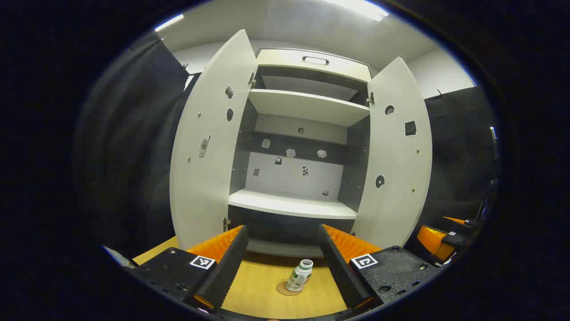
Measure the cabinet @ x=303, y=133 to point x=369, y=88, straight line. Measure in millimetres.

415 millimetres

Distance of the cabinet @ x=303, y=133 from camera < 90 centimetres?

yes

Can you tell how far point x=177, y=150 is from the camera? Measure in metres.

0.18 metres

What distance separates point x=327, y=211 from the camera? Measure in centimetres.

46 centimetres

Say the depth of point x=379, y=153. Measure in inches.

14 inches

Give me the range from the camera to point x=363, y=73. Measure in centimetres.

42 centimetres

